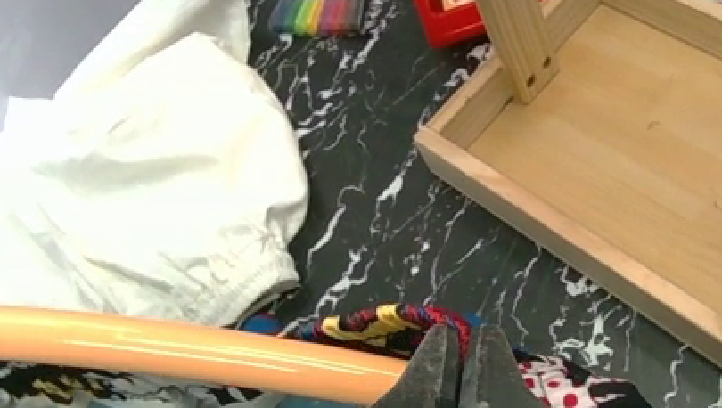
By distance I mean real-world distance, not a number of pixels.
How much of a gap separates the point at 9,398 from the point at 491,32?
0.46 m

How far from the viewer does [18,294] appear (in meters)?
0.75

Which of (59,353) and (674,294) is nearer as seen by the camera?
(59,353)

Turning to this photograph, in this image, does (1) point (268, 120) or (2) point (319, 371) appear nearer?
(2) point (319, 371)

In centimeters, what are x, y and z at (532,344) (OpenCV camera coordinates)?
(13.0, 10.7, 56.8)

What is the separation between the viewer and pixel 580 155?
62.2cm

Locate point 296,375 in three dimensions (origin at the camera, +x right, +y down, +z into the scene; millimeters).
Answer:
(-12, 34, 154)

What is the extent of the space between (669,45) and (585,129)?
0.11 metres

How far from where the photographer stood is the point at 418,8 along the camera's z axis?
0.71 m

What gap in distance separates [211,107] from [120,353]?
60.7 cm

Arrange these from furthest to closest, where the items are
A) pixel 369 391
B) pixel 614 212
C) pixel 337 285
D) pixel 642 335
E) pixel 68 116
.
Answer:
pixel 68 116 > pixel 337 285 > pixel 614 212 > pixel 642 335 > pixel 369 391

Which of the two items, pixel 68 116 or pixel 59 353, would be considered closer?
pixel 59 353

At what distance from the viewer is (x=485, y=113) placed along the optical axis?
0.66 meters

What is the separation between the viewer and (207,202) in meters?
0.70

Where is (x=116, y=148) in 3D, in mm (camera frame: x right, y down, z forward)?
(-205, -46, 720)

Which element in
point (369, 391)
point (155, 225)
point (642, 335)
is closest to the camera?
point (369, 391)

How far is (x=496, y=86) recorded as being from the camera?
652mm

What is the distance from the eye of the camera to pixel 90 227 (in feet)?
2.38

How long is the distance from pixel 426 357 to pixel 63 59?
2.830 feet

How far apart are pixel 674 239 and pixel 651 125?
106 millimetres

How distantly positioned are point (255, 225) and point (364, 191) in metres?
0.10

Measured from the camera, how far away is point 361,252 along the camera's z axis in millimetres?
666

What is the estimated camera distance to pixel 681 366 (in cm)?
51.5
